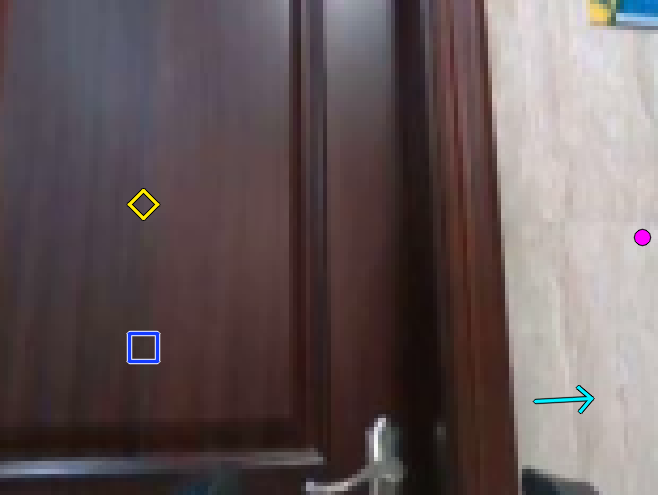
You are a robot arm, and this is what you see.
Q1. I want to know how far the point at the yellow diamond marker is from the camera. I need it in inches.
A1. about 29.2 inches

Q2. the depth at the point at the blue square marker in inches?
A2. about 27.8 inches

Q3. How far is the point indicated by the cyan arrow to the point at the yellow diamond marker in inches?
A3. about 22.0 inches

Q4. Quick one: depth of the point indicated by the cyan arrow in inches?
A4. about 26.2 inches

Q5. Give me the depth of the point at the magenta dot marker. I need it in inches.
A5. about 28.1 inches

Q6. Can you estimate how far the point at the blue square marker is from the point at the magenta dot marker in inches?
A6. about 24.0 inches

